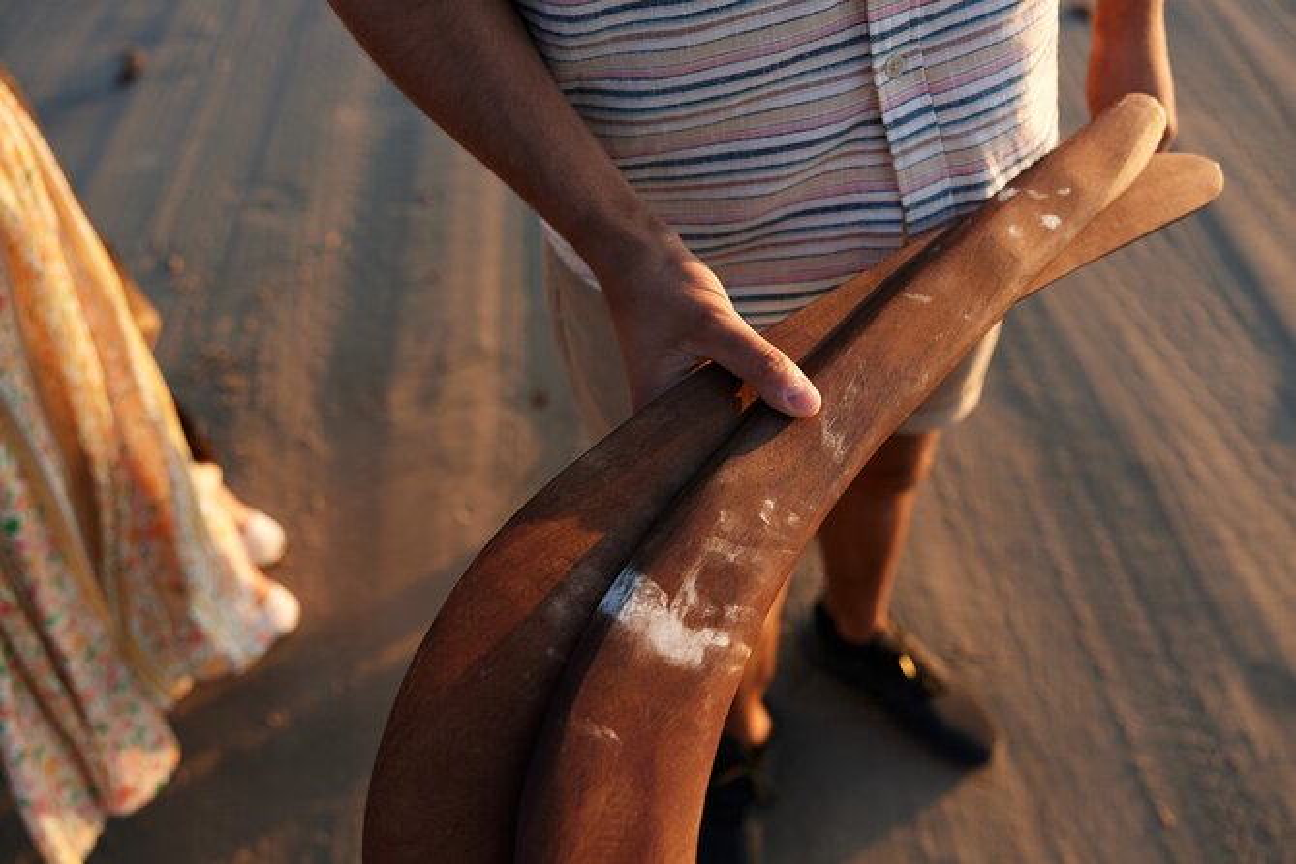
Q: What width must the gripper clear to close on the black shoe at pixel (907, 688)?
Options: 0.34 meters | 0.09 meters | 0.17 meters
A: 0.09 meters
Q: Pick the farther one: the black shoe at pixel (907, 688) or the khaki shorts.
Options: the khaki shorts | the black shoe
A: the black shoe
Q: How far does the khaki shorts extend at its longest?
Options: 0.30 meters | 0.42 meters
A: 0.42 meters
